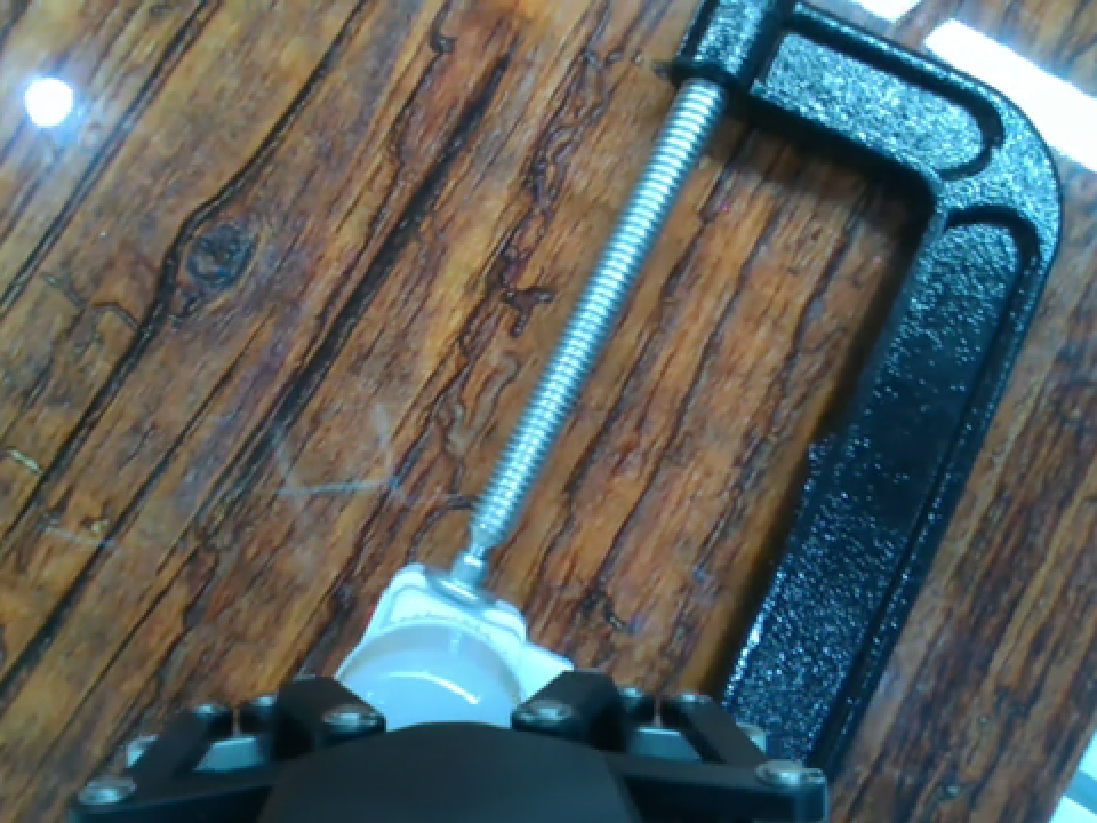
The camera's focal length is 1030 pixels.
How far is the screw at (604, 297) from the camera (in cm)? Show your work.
True size ≈ 17.1 cm
Endpoints: (465, 584), (709, 82)
Apparent size = √((709 - 465)² + (584 - 82)²) = 558 px
Distance from the camera = focal length × true size / apparent size = 1030 × 17.1 / 558 = 31.6 cm
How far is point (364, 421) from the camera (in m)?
0.338
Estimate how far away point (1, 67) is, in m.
0.345
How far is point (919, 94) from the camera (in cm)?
32.4
